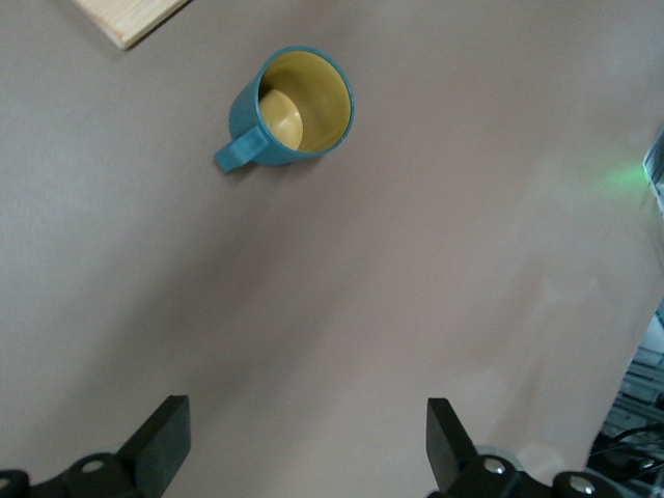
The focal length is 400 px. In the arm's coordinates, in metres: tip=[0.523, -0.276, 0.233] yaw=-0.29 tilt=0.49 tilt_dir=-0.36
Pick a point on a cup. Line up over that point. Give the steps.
Cup: pixel (292, 114)
Spot straight below the gripper: (205, 295)
Gap right in the picture ~ 0.090 m
Gap up in the picture ~ 0.169 m
Picture right, in the arm's axes = (cos(yaw), sin(yaw)) = (cos(-0.29), sin(-0.29)) = (0.958, -0.286)
Picture up, in the arm's axes = (-sin(yaw), cos(yaw)) = (0.286, 0.958)
Move = gap right * picture right + gap up * picture up = 0.090 * (0.958, -0.286) + 0.169 * (0.286, 0.958) = (0.135, 0.136) m
Target = tip + move = (0.523, -0.276) + (0.135, 0.136) = (0.658, -0.140) m
Length of the move = sqrt(0.135**2 + 0.136**2) = 0.192 m
Lined up before the move (within 0.02 m)? 0.192 >= 0.02, so no
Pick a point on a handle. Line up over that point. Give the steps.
Handle: pixel (250, 144)
Spot straight below the gripper: (205, 295)
Gap right in the picture ~ 0.026 m
Gap up in the picture ~ 0.127 m
Picture right, in the arm's axes = (cos(yaw), sin(yaw)) = (cos(-0.29), sin(-0.29)) = (0.958, -0.286)
Picture up, in the arm's axes = (-sin(yaw), cos(yaw)) = (0.286, 0.958)
Move = gap right * picture right + gap up * picture up = 0.026 * (0.958, -0.286) + 0.127 * (0.286, 0.958) = (0.061, 0.114) m
Target = tip + move = (0.523, -0.276) + (0.061, 0.114) = (0.584, -0.162) m
Length of the move = sqrt(0.061**2 + 0.114**2) = 0.129 m
Lined up before the move (within 0.02 m)? 0.129 >= 0.02, so no
